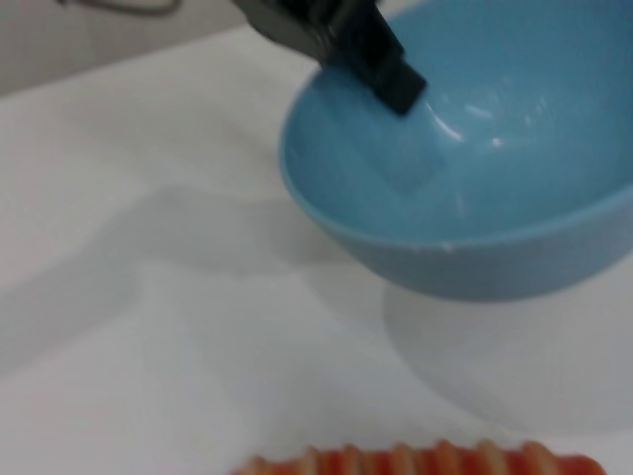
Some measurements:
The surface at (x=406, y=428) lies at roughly 0.246 m from the camera.
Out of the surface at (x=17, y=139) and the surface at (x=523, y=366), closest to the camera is the surface at (x=523, y=366).
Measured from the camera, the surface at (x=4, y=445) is 0.249 m away.
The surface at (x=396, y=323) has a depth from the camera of 0.289 m.
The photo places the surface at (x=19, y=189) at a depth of 0.389 m.
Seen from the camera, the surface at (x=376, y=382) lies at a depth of 0.264 m.
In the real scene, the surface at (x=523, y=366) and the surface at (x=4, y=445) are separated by 0.223 m, point to point.
